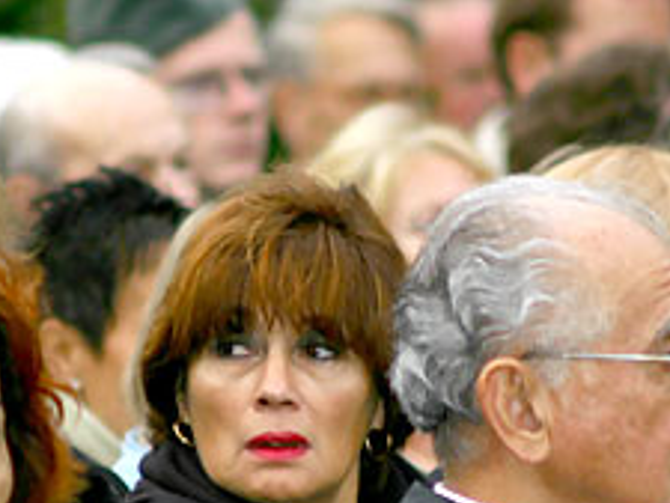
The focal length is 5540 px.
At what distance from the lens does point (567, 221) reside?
9365 millimetres

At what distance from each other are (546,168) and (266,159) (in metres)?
8.58

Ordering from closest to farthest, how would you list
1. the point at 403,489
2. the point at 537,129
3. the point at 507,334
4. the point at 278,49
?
the point at 507,334 < the point at 403,489 < the point at 537,129 < the point at 278,49

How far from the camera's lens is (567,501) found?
9.24 m

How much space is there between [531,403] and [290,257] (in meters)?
1.41

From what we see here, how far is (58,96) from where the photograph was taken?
50.2ft

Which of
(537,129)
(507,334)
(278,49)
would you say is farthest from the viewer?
(278,49)

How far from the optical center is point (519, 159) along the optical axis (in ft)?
47.8

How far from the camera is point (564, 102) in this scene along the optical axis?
14737mm

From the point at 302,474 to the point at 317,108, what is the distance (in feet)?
30.9

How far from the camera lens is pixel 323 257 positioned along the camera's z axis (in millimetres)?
10602

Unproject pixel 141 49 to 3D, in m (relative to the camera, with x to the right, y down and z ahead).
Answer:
(-0.64, -0.67, 18.33)

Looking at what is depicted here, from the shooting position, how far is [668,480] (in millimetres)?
9269

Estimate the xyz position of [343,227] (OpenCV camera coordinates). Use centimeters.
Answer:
(2, -5, 1077)

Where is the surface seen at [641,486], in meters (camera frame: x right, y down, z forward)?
(0.51, 0.39, 9.23)

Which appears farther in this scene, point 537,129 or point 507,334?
point 537,129

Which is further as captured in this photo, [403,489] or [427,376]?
[403,489]

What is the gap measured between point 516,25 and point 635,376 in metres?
8.69

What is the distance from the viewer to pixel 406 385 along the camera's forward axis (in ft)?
31.2

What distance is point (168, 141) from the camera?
15390 mm

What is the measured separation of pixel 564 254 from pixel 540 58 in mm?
8544

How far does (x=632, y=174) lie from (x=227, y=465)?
1.87 meters

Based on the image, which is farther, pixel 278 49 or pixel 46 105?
pixel 278 49
